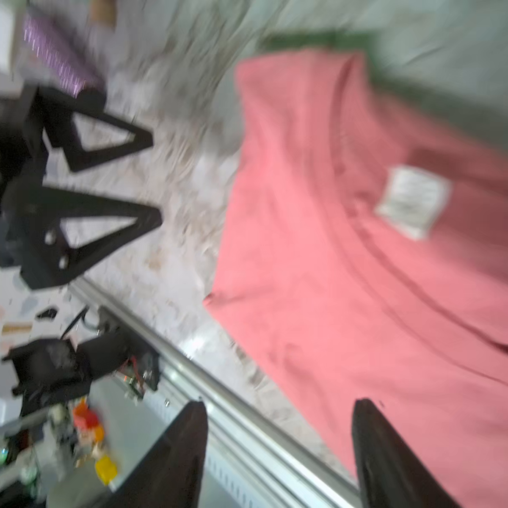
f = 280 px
How big is the gap between the gripper tips and the glittery pink-handled microphone at (81, 83)? Measure in inches.
Answer: roughly 17.1 inches
